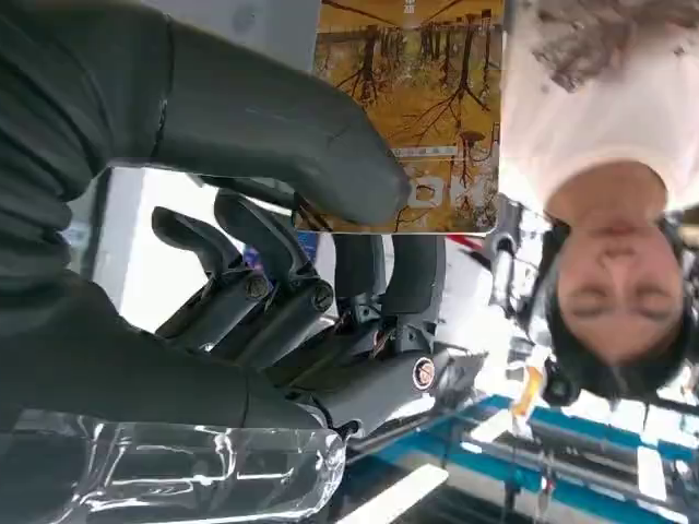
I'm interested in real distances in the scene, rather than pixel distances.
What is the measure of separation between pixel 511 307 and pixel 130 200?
8.683 ft

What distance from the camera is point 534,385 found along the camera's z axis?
173.1cm

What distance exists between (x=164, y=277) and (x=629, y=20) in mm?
3322

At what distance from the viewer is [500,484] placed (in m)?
3.797

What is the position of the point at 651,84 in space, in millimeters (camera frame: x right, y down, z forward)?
(385, -227, 565)

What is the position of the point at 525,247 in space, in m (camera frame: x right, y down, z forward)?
(0.736, -0.061, 1.905)

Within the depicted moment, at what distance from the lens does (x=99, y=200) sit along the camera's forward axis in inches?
135.92

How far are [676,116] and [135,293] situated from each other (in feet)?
10.956

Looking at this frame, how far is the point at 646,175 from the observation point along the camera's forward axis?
57.5cm

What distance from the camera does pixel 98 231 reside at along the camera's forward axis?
3434 mm

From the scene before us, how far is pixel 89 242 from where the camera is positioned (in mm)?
3453

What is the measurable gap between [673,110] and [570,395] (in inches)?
60.68

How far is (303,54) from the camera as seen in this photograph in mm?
1441

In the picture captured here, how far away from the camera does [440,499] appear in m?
3.306

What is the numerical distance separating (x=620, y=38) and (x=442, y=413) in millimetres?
4616

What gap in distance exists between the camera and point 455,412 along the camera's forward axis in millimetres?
4959

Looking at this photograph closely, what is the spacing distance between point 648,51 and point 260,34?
43.97 inches

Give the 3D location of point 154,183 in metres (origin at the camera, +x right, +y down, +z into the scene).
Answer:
(-1.285, -0.519, 3.279)
